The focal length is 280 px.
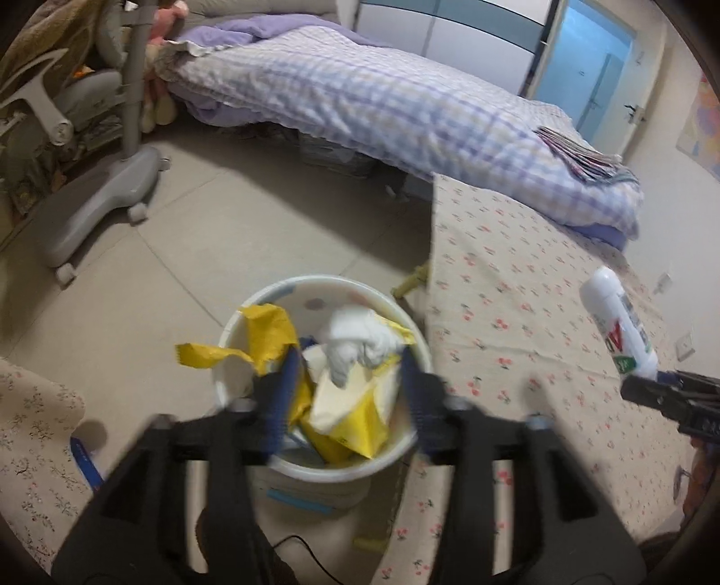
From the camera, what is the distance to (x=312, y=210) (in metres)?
0.798

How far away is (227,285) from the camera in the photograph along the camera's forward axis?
59.7cm

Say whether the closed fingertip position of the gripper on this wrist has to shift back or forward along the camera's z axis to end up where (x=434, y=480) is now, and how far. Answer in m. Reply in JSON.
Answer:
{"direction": "forward", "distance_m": 0.036}

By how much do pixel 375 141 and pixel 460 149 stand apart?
185 mm

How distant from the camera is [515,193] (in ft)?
1.419

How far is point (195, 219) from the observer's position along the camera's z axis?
704 millimetres

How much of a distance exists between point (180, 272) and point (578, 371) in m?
0.786

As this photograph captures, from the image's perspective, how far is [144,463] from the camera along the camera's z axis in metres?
0.050

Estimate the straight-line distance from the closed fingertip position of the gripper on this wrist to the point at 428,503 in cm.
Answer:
14.7

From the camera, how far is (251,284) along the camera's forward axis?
2.011ft

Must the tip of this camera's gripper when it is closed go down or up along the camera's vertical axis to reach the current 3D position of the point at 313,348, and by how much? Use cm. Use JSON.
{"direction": "down", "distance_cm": 2.7}

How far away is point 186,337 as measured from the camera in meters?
0.503

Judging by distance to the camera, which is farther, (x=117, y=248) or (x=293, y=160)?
(x=293, y=160)

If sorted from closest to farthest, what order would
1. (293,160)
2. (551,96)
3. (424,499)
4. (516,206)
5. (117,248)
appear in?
(424,499) → (516,206) → (117,248) → (293,160) → (551,96)

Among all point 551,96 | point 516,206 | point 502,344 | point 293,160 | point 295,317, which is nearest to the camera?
point 502,344

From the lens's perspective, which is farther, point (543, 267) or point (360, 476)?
point (543, 267)

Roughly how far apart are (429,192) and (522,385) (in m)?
0.805

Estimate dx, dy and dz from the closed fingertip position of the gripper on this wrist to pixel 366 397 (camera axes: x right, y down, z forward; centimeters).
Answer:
(1.3, 5.2, 6.8)

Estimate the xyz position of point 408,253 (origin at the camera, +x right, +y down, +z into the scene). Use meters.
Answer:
(0.167, -0.084, 0.762)

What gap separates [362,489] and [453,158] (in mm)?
593

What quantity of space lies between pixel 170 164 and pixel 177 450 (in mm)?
1157

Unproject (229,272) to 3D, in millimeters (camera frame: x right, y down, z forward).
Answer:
(-286, -25, 619)

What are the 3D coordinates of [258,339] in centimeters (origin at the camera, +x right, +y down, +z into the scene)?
(-7.4, 4.6, 21.4)

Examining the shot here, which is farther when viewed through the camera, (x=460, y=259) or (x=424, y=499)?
(x=460, y=259)

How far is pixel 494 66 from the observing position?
146.8 centimetres

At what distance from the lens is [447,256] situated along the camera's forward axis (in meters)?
0.314

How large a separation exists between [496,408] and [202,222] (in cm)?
79.4
